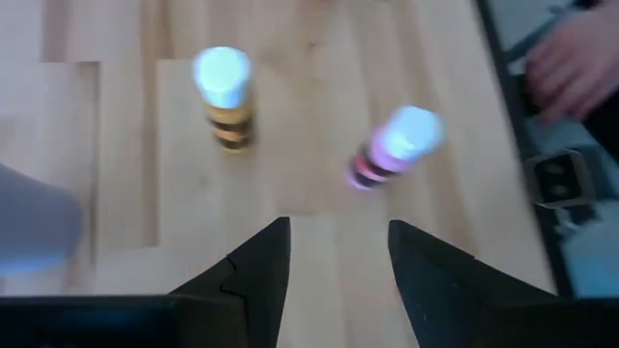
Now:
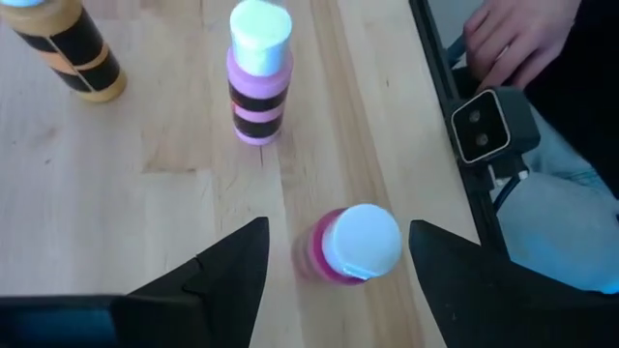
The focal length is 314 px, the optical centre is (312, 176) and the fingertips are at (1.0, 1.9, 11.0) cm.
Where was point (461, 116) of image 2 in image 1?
[540, 167]
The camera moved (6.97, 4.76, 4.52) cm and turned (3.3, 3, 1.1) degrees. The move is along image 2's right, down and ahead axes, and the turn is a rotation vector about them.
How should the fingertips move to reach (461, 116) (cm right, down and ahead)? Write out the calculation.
In image 1: (540, 167)
Lens distortion: small
Corrected for the turn = (540, 167) rotated by (-3.3, -3, -1.1) degrees = (516, 181)
Parallax in y = 181 - 116 = 65 px
Pixels from centre = 181 - 176 = 5 px
Depth = (focal length * move down - pixels from centre * move ahead) / parallax = (314 * 4.76 - 5 * 4.52) / 65 = (1494.64 - 22.6) / 65 = 1472.04 / 65 = 22.6 cm
Right of the camera = (x - centre x) * depth / focal length = (461 - 312) * 22.6 / 314 = 10.7 cm
Down from the camera = (y - centre y) * depth / focal length = (116 - 176) * 22.6 / 314 = -4.3 cm
From the fingertips = (right, down, depth) - fingertips = (10.7, -4.3, 22.6) - (1.0, 1.9, 11.0) = (9.7, -6.2, 11.6) cm
Between the fingers? no
